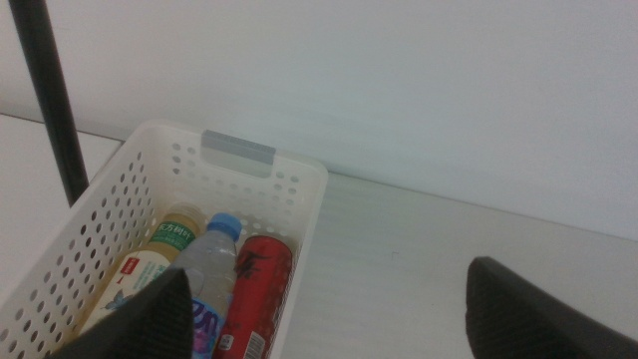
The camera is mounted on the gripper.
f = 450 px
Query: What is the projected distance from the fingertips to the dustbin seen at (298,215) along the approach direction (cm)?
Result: 33.1 centimeters
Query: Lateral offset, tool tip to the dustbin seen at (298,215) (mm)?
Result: 25 millimeters left
